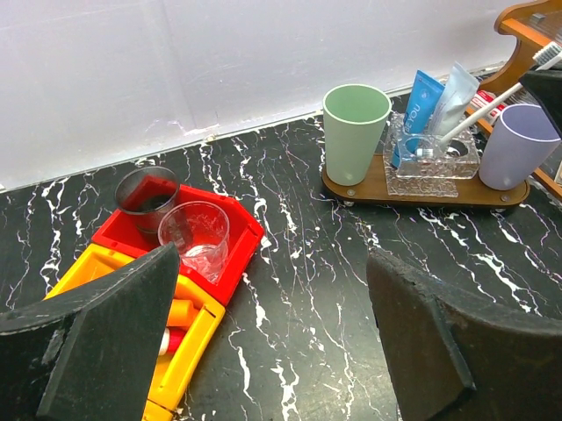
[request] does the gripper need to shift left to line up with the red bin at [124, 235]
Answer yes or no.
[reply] Yes.
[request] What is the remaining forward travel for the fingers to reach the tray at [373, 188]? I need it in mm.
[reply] 283
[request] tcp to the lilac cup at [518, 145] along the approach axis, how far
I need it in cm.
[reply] 26.3
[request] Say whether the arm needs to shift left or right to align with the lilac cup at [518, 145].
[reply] right
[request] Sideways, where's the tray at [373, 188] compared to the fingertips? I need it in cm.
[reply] 14.9 to the right
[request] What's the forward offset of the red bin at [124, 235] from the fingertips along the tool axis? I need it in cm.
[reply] 18.1
